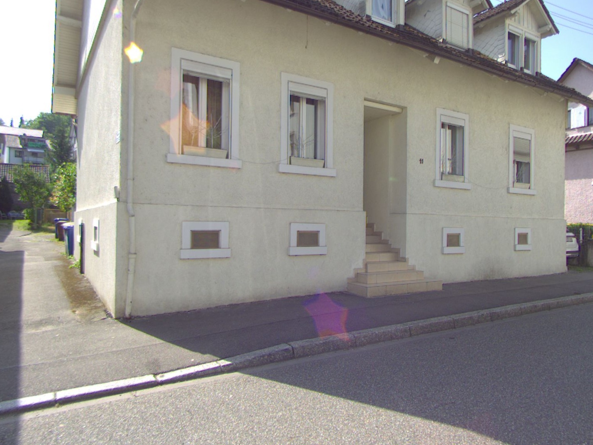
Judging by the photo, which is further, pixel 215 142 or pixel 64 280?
pixel 64 280

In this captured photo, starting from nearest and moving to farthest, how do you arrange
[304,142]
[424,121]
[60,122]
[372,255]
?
1. [304,142]
2. [372,255]
3. [424,121]
4. [60,122]

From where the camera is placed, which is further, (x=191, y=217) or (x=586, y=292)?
(x=586, y=292)

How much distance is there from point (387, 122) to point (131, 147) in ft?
20.0

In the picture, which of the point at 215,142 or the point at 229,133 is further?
the point at 215,142

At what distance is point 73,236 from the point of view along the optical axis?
11.9m

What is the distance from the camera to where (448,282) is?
9.99m

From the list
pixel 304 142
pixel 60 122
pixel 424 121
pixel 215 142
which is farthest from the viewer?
pixel 60 122

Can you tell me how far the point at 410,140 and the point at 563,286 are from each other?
4823mm

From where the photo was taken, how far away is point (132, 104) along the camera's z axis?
6.20 m

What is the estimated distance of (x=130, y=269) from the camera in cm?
618

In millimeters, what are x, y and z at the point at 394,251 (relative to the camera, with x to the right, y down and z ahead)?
(2255, 637, 9625)

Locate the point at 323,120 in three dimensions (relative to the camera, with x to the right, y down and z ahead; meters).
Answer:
(0.54, -1.98, 8.30)

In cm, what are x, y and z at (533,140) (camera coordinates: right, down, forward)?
(700, -234, 1255)

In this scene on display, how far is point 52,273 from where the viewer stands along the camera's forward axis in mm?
9662

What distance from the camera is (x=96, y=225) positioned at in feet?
24.2

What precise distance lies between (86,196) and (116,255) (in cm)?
409

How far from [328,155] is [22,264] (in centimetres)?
882

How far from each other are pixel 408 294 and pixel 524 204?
248 inches

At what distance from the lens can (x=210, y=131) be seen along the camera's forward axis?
756 centimetres

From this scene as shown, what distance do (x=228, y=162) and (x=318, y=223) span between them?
2178 millimetres

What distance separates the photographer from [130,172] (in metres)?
6.23

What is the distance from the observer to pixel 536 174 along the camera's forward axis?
1264cm
